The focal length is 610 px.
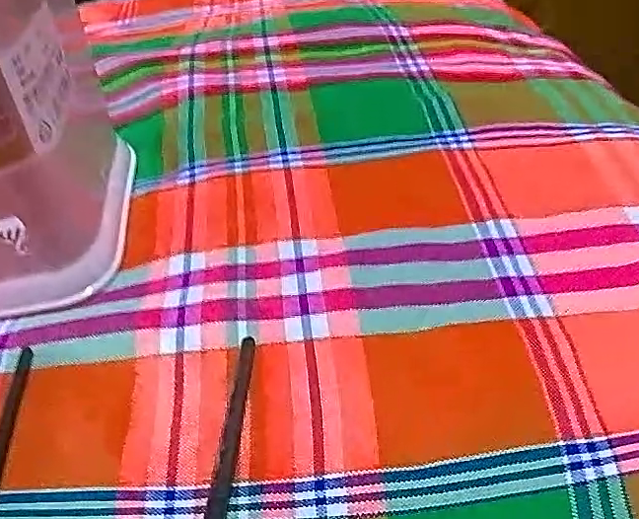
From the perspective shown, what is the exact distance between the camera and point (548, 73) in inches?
10.52

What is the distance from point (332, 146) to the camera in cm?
23.1

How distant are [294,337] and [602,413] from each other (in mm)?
85

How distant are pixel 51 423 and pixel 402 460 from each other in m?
0.094

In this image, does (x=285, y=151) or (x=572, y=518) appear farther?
(x=285, y=151)

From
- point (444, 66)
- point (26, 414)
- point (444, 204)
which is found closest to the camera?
point (26, 414)

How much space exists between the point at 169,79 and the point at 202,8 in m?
0.160

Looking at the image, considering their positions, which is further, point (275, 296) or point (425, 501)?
point (275, 296)

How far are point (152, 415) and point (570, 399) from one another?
0.109m

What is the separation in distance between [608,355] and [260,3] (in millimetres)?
343

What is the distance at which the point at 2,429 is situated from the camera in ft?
0.484

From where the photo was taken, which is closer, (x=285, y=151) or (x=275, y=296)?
(x=275, y=296)

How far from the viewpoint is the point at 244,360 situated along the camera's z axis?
0.528 ft

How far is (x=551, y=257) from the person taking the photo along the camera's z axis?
0.181 m

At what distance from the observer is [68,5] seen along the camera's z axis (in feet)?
0.621

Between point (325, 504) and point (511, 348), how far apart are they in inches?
2.56

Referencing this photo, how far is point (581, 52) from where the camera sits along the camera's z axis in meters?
1.552

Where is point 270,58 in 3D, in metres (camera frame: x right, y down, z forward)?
(-0.020, -0.099, 0.286)

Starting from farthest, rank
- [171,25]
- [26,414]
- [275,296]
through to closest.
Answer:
1. [171,25]
2. [275,296]
3. [26,414]

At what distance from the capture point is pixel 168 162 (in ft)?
0.778

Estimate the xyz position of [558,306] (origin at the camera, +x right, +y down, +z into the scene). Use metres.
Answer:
(0.069, 0.010, 0.166)

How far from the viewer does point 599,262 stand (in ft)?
0.582

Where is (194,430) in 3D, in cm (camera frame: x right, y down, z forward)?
(-3.1, 4.3, 14.5)
